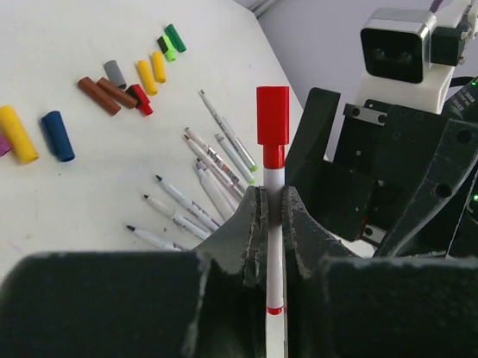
> Okay, and how long is the blue cap near 58,135? Tell me briefly.
close to 4.1 centimeters
> depth from camera for the loose caps
Tell me briefly.
Looks like 33.2 centimeters.
> Width of the blue cap near 58,135 please. Tell me briefly.
1.6 centimeters wide.
> Camera distance of the yellow cap near 16,134? Tell me briefly.
That's 23.5 centimeters.
